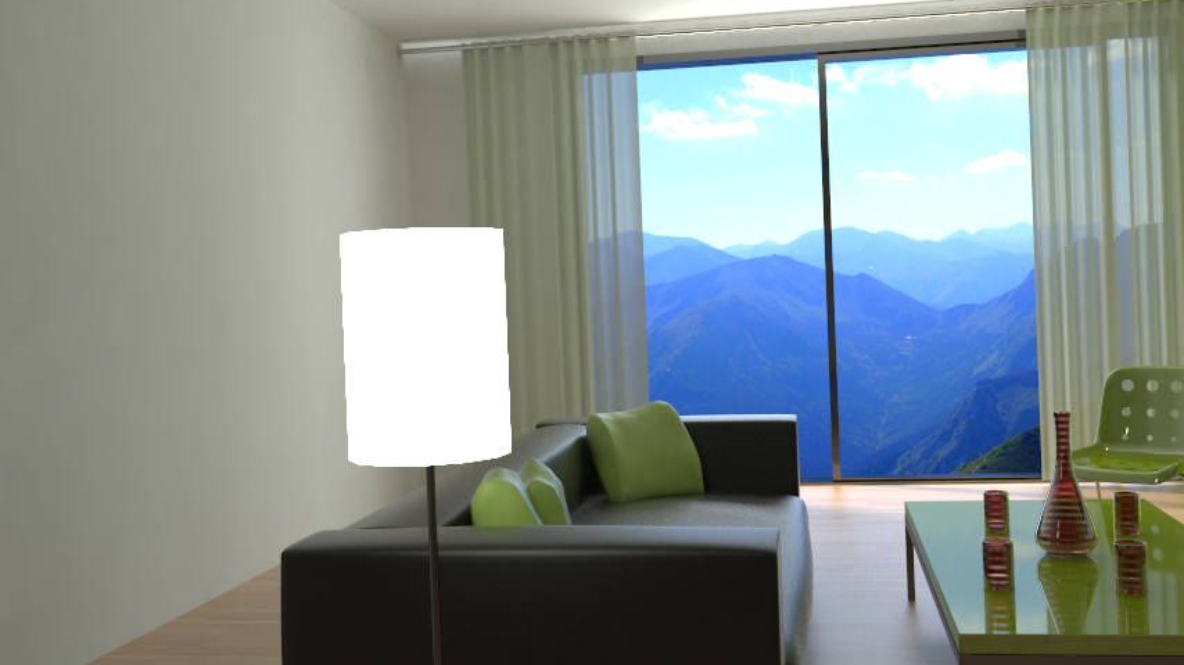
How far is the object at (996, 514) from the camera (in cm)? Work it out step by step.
Opposite edges: (996, 490), (996, 537)
Physical span ~ 14.7 cm
Span in the image = 537 - 490 = 47 px
Focal length ~ 1230 px
Distance from the camera = focal length * physical span / span in the image = 1230 * 14.7 / 47 = 384.7 cm
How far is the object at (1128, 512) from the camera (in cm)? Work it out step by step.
Opposite edges: (1126, 490), (1127, 539)
Physical span ~ 14.4 cm
Span in the image = sqrt((1127 - 1126)**2 + (539 - 490)**2) = 49 px
Distance from the camera = focal length * physical span / span in the image = 1230 * 14.4 / 49 = 361.5 cm
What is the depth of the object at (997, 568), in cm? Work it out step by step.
Opposite edges: (997, 539), (998, 592)
Physical span ~ 13.3 cm
Span in the image = sqrt((998 - 997)**2 + (592 - 539)**2) = 53 px
Distance from the camera = focal length * physical span / span in the image = 1230 * 13.3 / 53 = 308.7 cm
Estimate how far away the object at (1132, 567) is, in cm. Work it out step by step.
Opposite edges: (1129, 540), (1131, 595)
Physical span ~ 13.5 cm
Span in the image = sqrt((1131 - 1129)**2 + (595 - 540)**2) = 55 px
Distance from the camera = focal length * physical span / span in the image = 1230 * 13.5 / 55 = 301.9 cm
